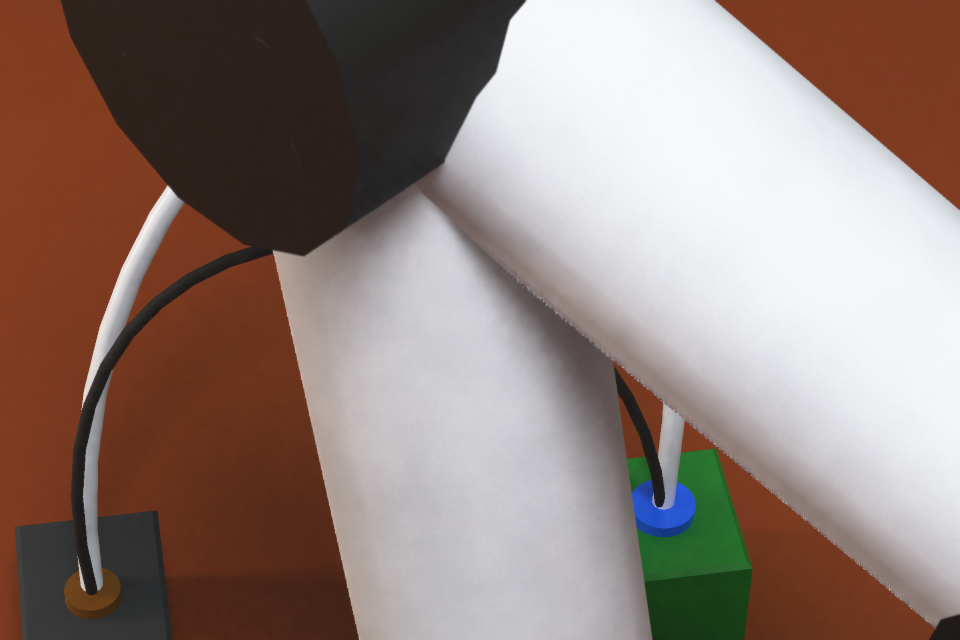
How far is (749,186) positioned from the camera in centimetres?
67.8

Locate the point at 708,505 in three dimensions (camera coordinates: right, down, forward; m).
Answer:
(0.086, 0.070, 1.092)

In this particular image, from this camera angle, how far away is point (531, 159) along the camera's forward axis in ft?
2.22

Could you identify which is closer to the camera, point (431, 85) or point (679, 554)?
point (431, 85)

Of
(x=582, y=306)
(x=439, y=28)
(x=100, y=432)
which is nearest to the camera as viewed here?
(x=439, y=28)

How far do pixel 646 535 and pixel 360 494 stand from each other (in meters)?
0.33

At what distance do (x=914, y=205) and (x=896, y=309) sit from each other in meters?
0.03

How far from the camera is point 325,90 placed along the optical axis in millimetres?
644

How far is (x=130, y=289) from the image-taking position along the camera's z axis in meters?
1.03

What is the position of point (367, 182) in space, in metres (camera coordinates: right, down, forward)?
(-0.025, -0.031, 0.659)

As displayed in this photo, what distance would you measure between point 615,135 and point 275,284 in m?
0.59

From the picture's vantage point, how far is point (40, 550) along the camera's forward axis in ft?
3.56

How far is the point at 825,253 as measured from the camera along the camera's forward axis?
2.235 ft

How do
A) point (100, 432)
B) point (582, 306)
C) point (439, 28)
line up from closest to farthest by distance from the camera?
point (439, 28), point (582, 306), point (100, 432)

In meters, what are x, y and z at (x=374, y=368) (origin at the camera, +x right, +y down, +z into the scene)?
(-0.027, 0.012, 0.735)

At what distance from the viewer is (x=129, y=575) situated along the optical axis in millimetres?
1077

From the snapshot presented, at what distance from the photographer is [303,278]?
0.73 meters

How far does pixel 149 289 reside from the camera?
4.079 feet

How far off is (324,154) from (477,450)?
0.388 feet

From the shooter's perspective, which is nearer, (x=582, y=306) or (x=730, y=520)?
(x=582, y=306)

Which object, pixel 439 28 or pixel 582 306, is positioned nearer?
pixel 439 28

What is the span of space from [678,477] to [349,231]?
0.41 metres
